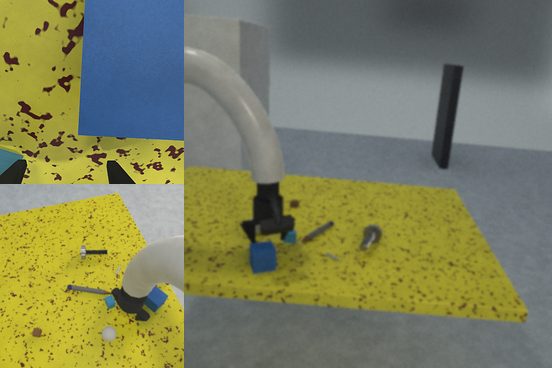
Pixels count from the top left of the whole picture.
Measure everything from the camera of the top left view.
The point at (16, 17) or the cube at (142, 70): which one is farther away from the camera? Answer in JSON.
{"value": "point at (16, 17)"}
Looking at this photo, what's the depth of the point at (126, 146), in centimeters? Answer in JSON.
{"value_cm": 13.0}
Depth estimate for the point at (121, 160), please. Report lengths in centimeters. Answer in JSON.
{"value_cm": 13.8}
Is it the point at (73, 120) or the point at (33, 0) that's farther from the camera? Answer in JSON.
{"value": "point at (73, 120)"}
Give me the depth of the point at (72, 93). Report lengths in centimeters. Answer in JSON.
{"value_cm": 10.5}
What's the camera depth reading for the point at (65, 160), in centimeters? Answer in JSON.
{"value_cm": 13.6}
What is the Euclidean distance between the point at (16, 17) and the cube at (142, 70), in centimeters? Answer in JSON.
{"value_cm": 7.1}
